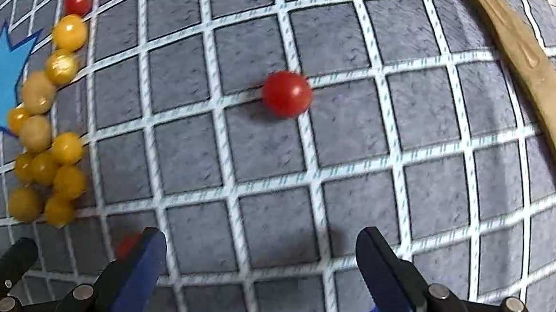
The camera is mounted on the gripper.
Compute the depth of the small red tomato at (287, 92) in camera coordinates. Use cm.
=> Around 12.1 cm.
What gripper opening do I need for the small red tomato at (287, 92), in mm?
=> It measures about 21 mm.
